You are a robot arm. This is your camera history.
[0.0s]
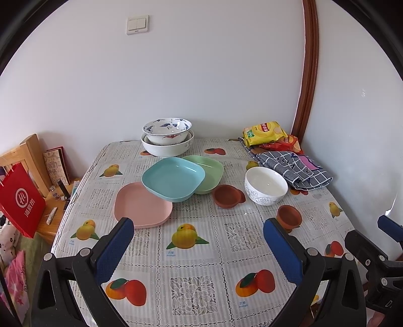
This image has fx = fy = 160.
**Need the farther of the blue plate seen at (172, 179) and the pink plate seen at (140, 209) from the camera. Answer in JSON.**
{"result": "blue plate"}

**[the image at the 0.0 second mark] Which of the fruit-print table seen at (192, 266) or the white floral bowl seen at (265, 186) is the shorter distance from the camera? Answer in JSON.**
{"result": "fruit-print table"}

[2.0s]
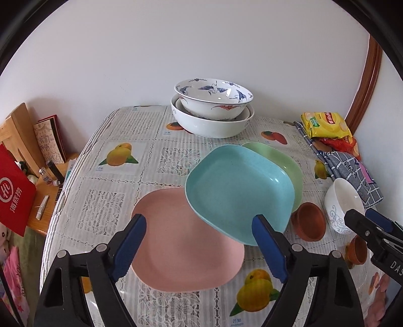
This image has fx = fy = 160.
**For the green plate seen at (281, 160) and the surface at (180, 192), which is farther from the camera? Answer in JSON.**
{"result": "green plate seen at (281, 160)"}

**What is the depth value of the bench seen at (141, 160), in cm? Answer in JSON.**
{"result_cm": 28.6}

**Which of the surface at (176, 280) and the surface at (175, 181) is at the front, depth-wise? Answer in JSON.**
{"result": "surface at (176, 280)"}

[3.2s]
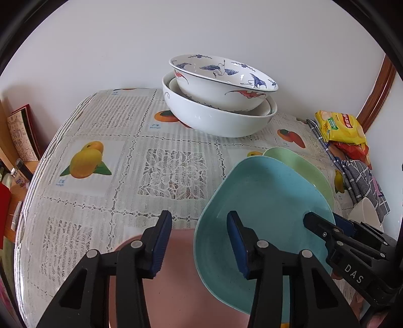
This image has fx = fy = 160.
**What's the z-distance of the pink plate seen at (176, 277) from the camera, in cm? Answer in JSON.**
{"result_cm": 11.6}

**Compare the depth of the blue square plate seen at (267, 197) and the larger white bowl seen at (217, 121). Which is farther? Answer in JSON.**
{"result": "larger white bowl"}

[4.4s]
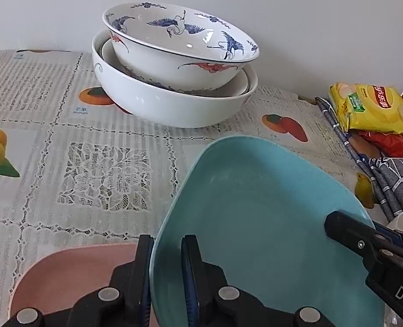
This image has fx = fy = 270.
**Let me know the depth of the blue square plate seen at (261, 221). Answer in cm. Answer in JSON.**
{"result_cm": 15.2}

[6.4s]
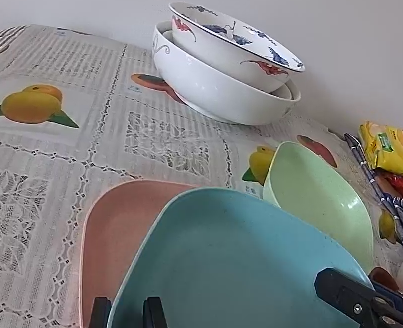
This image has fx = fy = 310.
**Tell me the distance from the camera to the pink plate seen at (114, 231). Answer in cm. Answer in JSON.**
{"result_cm": 17.2}

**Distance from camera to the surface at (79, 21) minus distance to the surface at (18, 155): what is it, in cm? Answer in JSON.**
{"result_cm": 21.1}

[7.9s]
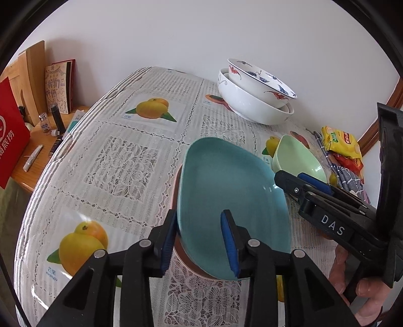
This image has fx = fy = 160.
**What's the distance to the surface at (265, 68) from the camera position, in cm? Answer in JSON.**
{"result_cm": 34.3}

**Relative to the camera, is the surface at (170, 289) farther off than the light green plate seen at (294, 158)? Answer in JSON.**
{"result": false}

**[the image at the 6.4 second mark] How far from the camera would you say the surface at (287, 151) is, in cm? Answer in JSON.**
{"result_cm": 33.1}

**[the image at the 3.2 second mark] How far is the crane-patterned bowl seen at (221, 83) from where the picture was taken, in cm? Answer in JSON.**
{"result_cm": 15.6}

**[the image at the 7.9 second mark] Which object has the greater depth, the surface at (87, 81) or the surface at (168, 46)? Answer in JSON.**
{"result": "surface at (87, 81)"}

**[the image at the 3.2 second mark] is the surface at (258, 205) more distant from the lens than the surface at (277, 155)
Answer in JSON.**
{"result": false}

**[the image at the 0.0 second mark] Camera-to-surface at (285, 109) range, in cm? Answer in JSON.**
{"result_cm": 66.3}

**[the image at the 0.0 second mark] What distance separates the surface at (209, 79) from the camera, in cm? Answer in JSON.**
{"result_cm": 55.3}

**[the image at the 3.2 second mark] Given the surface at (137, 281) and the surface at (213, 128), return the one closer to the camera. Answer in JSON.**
{"result": "surface at (137, 281)"}

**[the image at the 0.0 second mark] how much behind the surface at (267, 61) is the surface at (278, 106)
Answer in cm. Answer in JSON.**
{"result_cm": 14.1}

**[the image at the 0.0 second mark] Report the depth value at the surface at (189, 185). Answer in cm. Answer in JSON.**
{"result_cm": 38.1}

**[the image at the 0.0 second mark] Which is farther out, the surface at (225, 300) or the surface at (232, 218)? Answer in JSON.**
{"result": "surface at (232, 218)"}

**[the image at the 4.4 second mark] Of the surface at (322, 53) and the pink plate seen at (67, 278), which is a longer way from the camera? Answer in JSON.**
{"result": "surface at (322, 53)"}

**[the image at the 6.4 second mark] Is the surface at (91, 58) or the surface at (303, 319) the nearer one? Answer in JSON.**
{"result": "surface at (303, 319)"}

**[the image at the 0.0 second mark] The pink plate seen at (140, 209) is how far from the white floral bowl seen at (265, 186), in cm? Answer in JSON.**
{"result_cm": 34.1}

